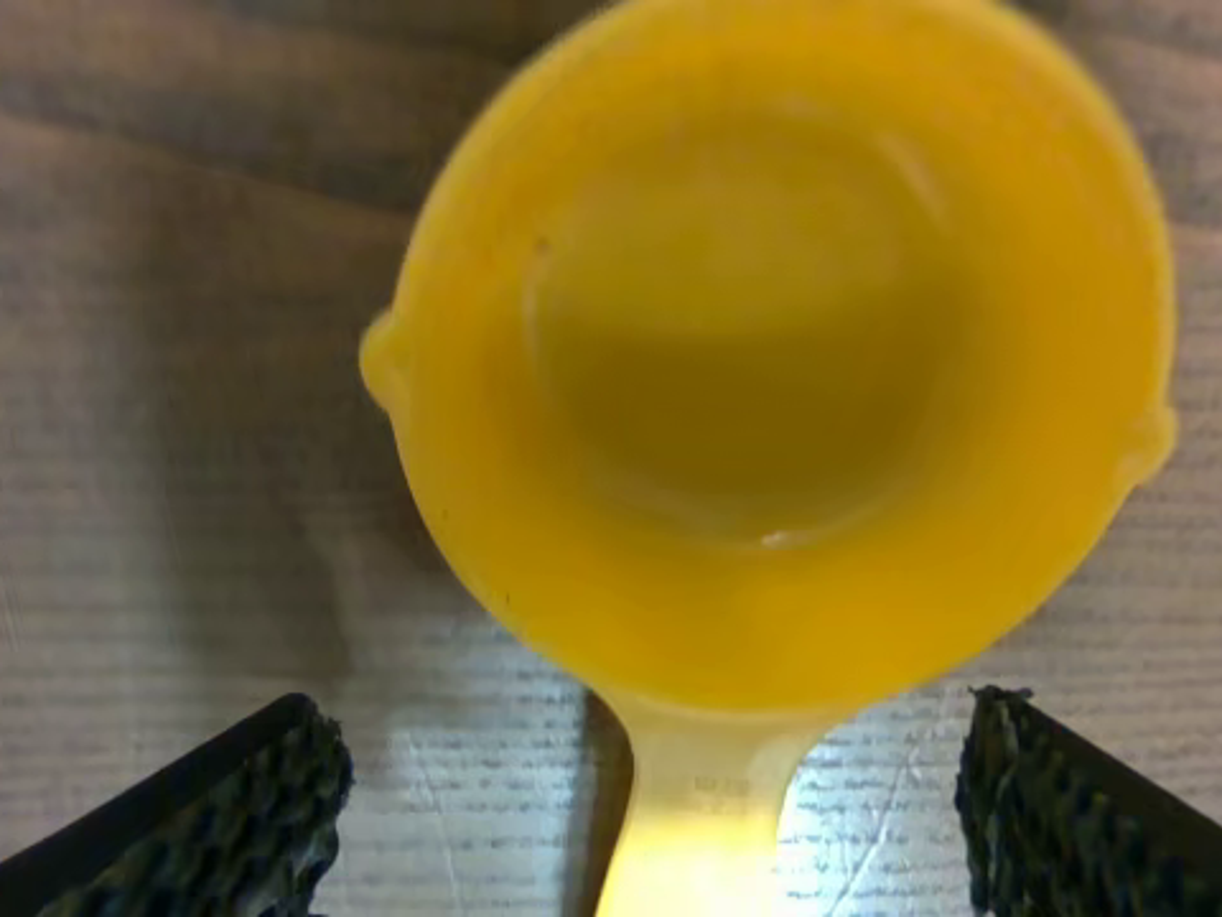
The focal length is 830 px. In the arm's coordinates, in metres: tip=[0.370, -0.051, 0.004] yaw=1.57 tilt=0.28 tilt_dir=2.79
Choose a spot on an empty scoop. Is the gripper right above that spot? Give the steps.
Empty scoop: pixel (770, 357)
Where the gripper would land: (649, 743)
Gap right in the image: about 0.014 m
Gap up in the image: about 0.044 m
Image right, in the arm's axes = (cos(yaw), sin(yaw)) = (cos(1.57), sin(1.57)) = (0.001, 1.000)
Image up, in the arm's axes = (-sin(yaw), cos(yaw)) = (-1.000, 0.001)
Move = gap right * image right + gap up * image up = 0.014 * (0.001, 1.000) + 0.044 * (-1.000, 0.001) = (-0.044, 0.014) m
Goal = tip + move = (0.370, -0.051) + (-0.044, 0.014) = (0.326, -0.037) m
Distance to move = sqrt((-0.044)^2 + 0.014^2) = 0.046 m
Lined up (within 0.02 m)? 0.046 >= 0.02, so no
